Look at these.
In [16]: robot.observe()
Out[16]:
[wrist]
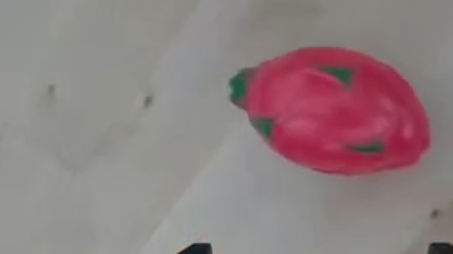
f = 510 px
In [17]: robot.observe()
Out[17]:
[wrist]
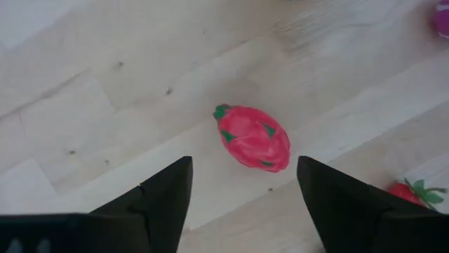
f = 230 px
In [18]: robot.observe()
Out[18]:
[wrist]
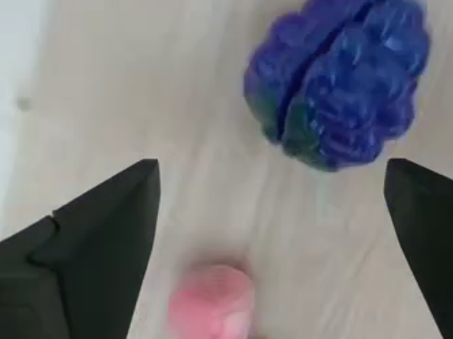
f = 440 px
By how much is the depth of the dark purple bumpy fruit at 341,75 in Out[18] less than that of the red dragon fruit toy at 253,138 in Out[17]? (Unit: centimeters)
6.4

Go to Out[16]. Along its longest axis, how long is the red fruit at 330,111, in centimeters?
6.5

